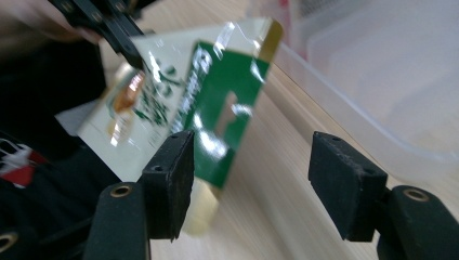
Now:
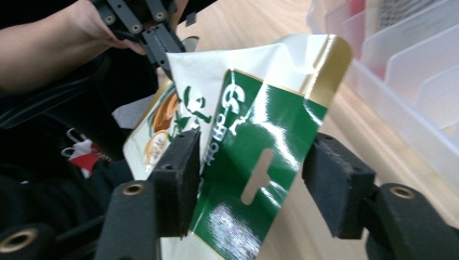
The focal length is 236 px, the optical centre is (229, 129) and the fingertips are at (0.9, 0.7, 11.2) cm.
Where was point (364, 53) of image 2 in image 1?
[292, 39]
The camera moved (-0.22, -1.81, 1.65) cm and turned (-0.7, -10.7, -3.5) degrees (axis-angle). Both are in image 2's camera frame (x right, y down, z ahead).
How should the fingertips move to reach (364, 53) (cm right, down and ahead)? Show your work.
Match in image 1: (292, 39)
Lens distortion: small
Without the rotation = (292, 39) rotated by (0.7, 10.7, 3.5) degrees = (349, 35)
Disparity in y = 35 - 53 = -18 px
Pixels from centre = 35 - 129 = -94 px
Depth = (focal length * move down - pixels from centre * move ahead) / disparity = (236 * (-1.81) - (-94) * 1.65) / (-18) = (-427.16 - (-155.1)) / (-18) = -272.06 / (-18) = 15.1 cm
Right of the camera = (x - centre x) * depth / focal length = (364 - 229) * 15.1 / 236 = 8.6 cm
Down from the camera = (y - centre y) * depth / focal length = (53 - 129) * 15.1 / 236 = -4.9 cm
From the fingertips = (right, down, depth) - fingertips = (8.6, -4.9, 15.1) - (0.9, 0.7, 11.2) = (7.7, -5.6, 3.9) cm
Is that point where the fingertips would close? no
